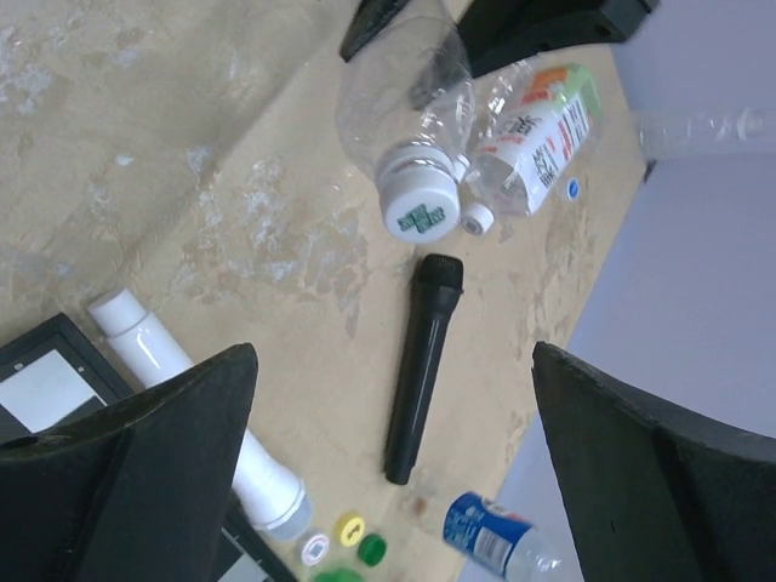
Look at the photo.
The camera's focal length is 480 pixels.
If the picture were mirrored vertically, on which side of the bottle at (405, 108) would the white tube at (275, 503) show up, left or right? left
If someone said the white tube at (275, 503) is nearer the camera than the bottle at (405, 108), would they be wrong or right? wrong
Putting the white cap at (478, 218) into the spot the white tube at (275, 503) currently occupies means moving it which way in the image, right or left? left
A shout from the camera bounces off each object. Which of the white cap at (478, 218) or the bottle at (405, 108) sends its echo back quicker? the bottle
